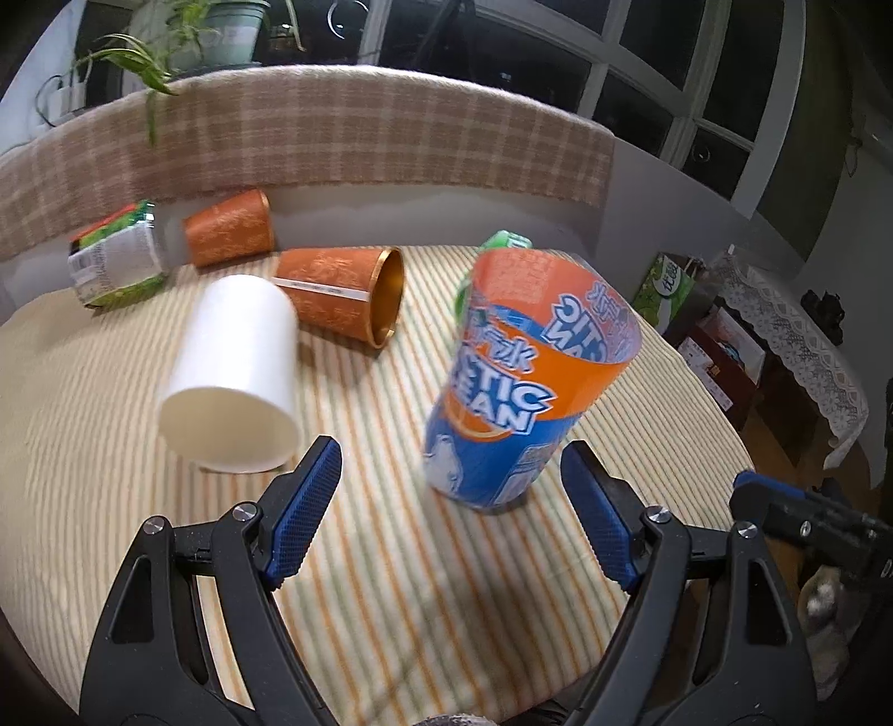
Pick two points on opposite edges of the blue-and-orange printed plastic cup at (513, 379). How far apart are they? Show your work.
Actual size ~ 5.6 cm
Endpoints: (453, 362), (594, 402)
Apparent size = sqrt((594 - 453)**2 + (402 - 362)**2) = 147 px
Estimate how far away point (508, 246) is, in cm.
29.9
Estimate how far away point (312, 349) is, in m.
0.236
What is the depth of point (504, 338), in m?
0.111
